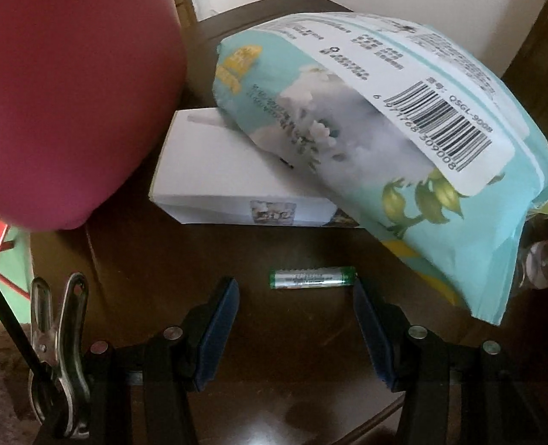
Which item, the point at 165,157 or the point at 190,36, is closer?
the point at 165,157

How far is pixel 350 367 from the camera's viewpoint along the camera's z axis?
122 mm

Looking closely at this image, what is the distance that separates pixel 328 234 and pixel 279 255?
0.098 feet

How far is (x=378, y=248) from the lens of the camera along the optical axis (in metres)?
0.142

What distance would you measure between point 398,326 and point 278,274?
0.248ft

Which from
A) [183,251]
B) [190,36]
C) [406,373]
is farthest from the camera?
[190,36]

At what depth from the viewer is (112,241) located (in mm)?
161

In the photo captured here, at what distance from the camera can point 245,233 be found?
15.2 centimetres

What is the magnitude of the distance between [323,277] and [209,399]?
9.9 centimetres

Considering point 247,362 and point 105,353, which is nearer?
point 105,353

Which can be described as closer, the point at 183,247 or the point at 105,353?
the point at 105,353

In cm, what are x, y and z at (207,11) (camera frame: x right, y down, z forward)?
(-21.0, -59.9, 56.0)

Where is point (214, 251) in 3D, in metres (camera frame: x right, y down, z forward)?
(-0.035, 0.017, 0.152)

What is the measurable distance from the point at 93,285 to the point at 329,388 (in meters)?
0.166

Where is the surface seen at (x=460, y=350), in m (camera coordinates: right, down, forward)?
(0.059, 0.043, 0.062)

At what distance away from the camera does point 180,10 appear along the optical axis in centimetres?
65.1

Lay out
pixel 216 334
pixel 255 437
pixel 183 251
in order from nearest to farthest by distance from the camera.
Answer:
pixel 216 334 < pixel 255 437 < pixel 183 251

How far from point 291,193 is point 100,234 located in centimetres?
14.6

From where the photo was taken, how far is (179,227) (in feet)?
0.524

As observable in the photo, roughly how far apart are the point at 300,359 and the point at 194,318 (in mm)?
69

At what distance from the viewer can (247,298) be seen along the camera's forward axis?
0.464ft

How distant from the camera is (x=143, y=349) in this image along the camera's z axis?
2.84 inches

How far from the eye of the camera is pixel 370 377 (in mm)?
118
